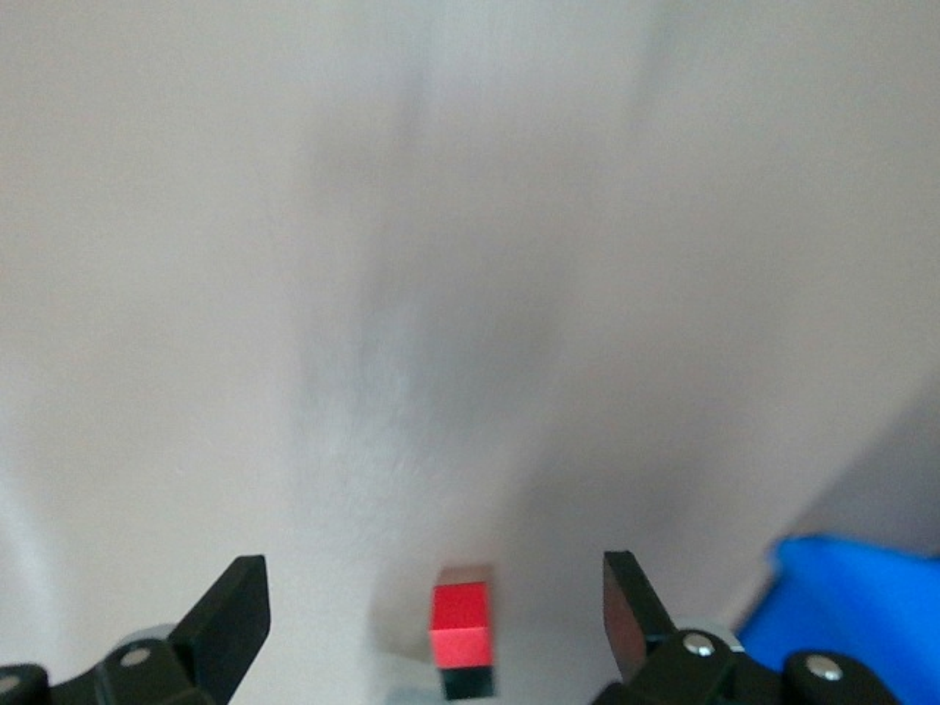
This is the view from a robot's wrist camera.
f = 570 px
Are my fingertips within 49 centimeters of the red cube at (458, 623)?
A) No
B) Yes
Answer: B
